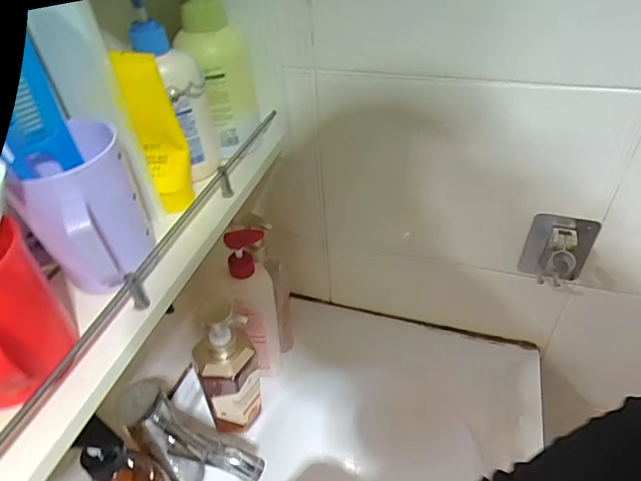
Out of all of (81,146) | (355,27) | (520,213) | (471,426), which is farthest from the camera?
(471,426)

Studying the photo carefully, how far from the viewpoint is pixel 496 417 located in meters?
0.585

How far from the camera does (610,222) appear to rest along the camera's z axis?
0.498 m

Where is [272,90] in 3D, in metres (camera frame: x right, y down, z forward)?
(-0.057, -0.176, 0.528)

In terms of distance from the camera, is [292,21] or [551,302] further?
[551,302]

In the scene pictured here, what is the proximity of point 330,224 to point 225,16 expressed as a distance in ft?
1.467

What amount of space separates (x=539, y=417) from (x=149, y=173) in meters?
0.551

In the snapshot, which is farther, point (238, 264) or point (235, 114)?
point (238, 264)

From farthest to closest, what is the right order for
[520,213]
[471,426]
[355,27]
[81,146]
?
[471,426] > [520,213] > [355,27] > [81,146]

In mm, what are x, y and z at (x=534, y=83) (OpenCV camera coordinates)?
(210, -153, 438)

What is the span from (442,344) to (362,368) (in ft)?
0.419

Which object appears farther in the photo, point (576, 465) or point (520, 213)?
point (520, 213)

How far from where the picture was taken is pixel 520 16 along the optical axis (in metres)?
0.328

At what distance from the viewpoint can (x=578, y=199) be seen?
49.1cm

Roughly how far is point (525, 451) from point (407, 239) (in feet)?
1.268

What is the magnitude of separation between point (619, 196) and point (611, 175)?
0.086 feet

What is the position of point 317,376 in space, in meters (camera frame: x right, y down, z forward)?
(-0.004, 0.206, 0.678)

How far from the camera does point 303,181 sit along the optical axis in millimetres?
614

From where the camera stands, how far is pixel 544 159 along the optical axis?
467mm

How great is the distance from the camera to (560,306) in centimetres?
60.1

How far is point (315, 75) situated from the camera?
507 mm

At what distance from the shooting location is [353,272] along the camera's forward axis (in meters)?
0.696

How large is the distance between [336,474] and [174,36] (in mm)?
636
